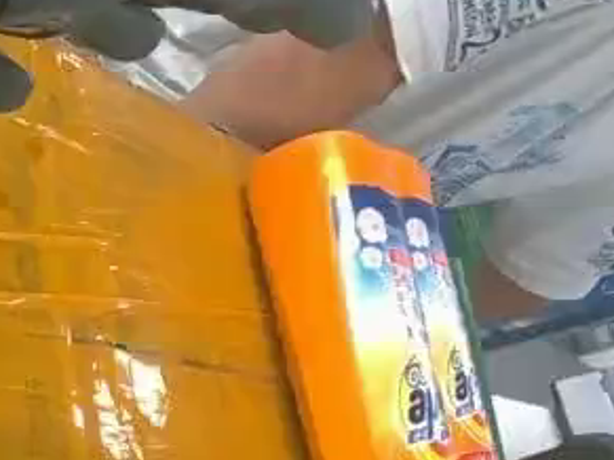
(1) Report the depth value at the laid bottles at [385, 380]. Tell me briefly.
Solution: Close to 45.7cm.
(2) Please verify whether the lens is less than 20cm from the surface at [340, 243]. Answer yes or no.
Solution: No.
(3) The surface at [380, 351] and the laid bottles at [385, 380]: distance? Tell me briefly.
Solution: My estimate is 1.5cm.
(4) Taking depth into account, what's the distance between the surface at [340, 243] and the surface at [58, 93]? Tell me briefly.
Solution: Somewhere around 16.8cm.
